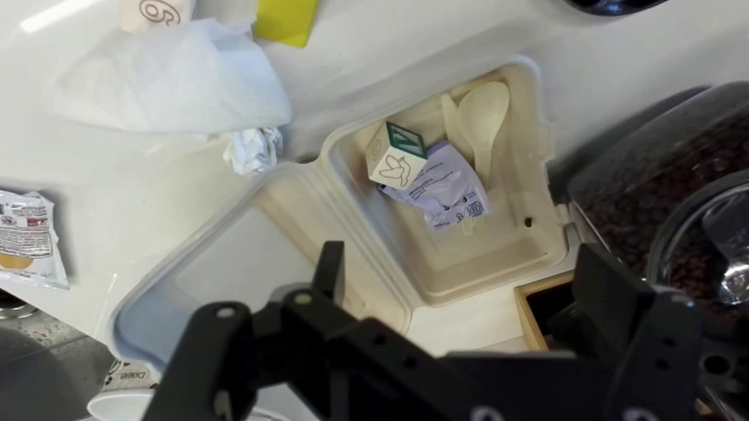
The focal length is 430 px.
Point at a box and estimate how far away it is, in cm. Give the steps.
Position in the image: (396, 151)
Endpoints: (385, 184), (407, 129)
Size in pixels = √((407 - 385)² + (184 - 129)²) = 59 px
Actual size ≈ 4.1 cm
Distance from the camera = focal length × actual size / size in pixels = 430 × 4.1 / 59 = 29.9 cm
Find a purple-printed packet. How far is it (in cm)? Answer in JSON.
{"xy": [446, 192], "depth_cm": 33.6}
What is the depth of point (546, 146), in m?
0.287
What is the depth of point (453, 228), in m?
0.384
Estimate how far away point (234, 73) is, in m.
0.199
